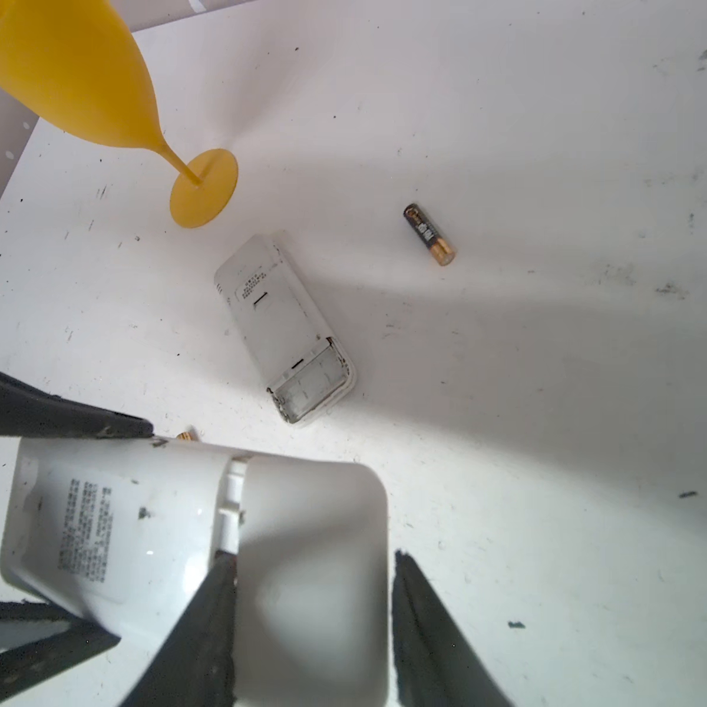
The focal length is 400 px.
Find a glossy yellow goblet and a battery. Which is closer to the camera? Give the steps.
Glossy yellow goblet: pixel (56, 52), depth ≈ 21.4 cm
Battery: pixel (418, 219), depth ≈ 24.1 cm
Comparison: 21.4 < 24.1
Closer: glossy yellow goblet
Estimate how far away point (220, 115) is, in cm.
37.4
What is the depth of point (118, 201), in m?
0.41
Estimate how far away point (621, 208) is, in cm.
20.3
